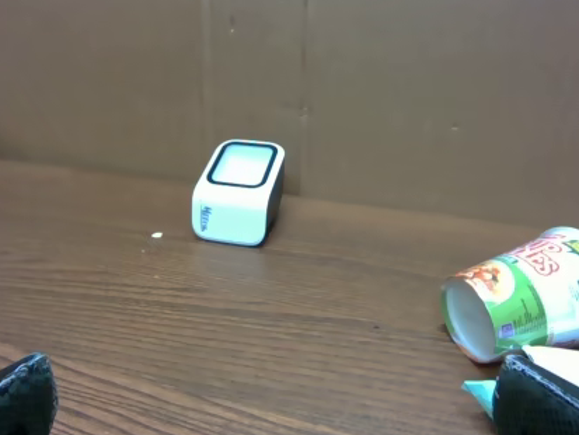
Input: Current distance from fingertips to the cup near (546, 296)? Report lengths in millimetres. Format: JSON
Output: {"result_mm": 308}
